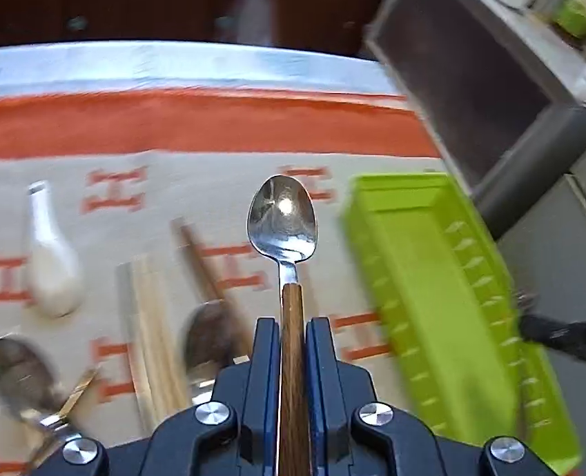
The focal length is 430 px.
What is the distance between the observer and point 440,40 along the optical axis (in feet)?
2.69

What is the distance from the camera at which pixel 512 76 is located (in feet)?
2.19

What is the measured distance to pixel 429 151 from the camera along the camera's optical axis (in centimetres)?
48.6

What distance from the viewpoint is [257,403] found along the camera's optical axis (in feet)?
0.28

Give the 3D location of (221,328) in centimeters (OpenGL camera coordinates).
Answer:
(-4.7, -5.9, -27.3)

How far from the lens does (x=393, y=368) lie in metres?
0.32

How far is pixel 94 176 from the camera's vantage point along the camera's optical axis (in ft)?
1.08

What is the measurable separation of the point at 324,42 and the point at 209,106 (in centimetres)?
82.3

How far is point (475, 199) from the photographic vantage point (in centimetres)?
78.9

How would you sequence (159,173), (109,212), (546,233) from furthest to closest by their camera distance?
(546,233)
(159,173)
(109,212)

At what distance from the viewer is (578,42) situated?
0.70m

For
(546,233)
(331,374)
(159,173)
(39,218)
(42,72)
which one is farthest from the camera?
(546,233)

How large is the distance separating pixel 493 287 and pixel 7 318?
15.58 inches

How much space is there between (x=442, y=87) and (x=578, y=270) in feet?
1.58

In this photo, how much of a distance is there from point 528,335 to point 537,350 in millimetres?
80

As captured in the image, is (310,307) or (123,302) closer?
(123,302)

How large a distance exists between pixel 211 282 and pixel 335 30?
0.99 metres

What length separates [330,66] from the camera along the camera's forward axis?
1.747 ft

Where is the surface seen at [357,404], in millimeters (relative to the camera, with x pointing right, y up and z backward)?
(14, -36, -86)

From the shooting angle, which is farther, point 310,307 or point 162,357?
point 310,307

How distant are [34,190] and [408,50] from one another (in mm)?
889

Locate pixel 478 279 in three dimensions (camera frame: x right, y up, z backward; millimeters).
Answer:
(173, -40, -369)

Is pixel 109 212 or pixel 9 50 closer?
pixel 109 212
